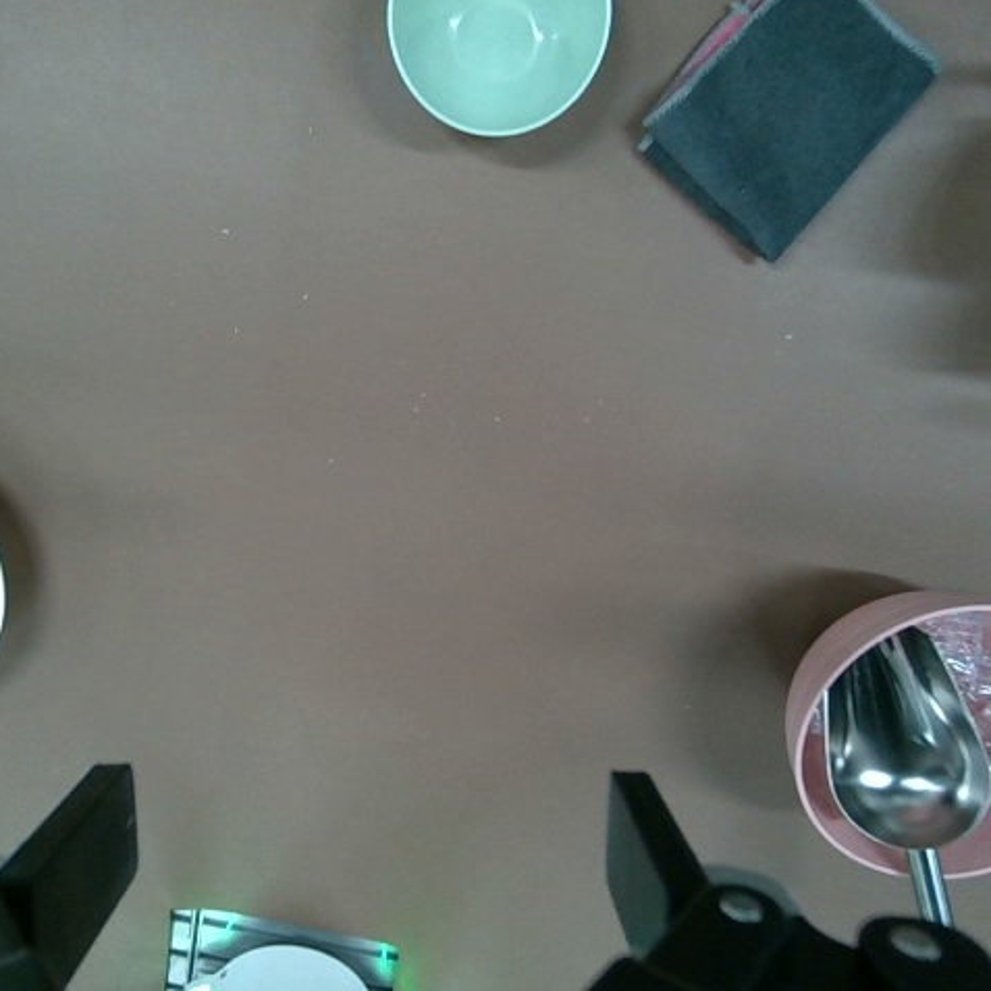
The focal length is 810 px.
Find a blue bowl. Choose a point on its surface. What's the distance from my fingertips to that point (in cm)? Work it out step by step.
Where the fingertips would meet: pixel (378, 788), depth ≈ 16.4 cm
Blue bowl: pixel (497, 65), depth ≈ 47.9 cm
Forward = object depth - fingertip depth = 47.9 - 16.4 = 31.5 cm
Right of the fingertips ≈ 5.1 cm
Down from the fingertips ≈ -31.7 cm
Straight-line distance = sqrt(forward^2 + right^2 + down^2) = sqrt(31.5^2 + 5.1^2 + (-31.7)^2) = 45.0 cm
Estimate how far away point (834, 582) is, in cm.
57.1
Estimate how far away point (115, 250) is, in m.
0.53
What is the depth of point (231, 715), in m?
0.63
